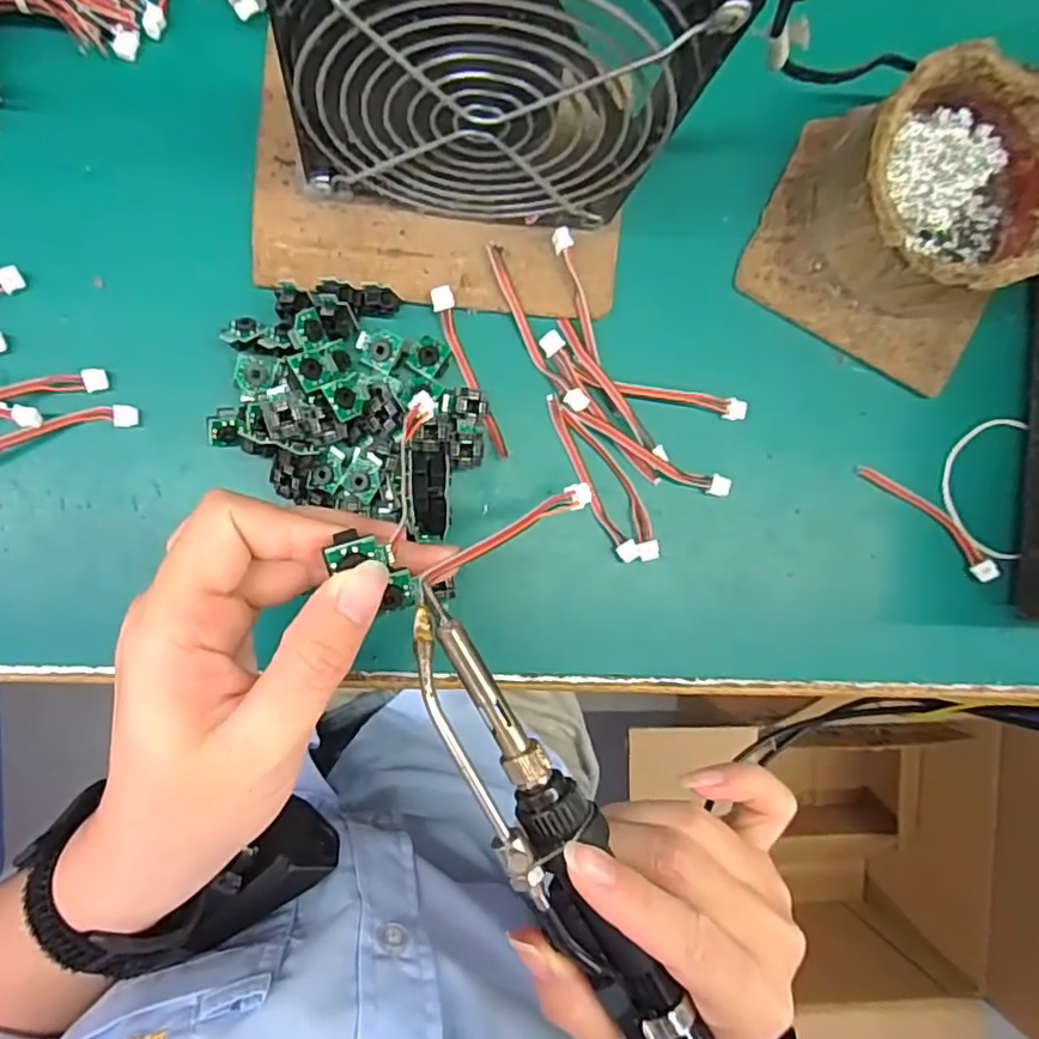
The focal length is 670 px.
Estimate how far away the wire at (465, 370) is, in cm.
27.0
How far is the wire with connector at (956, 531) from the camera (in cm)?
29.0
